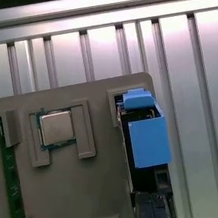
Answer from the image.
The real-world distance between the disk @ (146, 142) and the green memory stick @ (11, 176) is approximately 187 mm.
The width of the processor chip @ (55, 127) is 32 mm.
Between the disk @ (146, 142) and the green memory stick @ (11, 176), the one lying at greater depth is the green memory stick.
